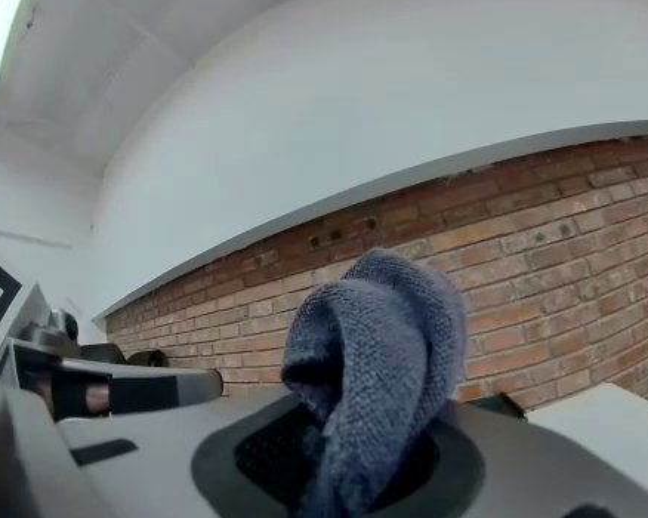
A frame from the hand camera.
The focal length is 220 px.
Tell me how far into the scene pixel (x=213, y=239) sits, measured from the camera. I need it in inches.
around 30.1 inches
depth from camera for pixel (x=491, y=284)
I need it in inches.
around 19.3 inches
Can you tell how far pixel (x=135, y=234) is from the camera (inches)?
around 44.8 inches
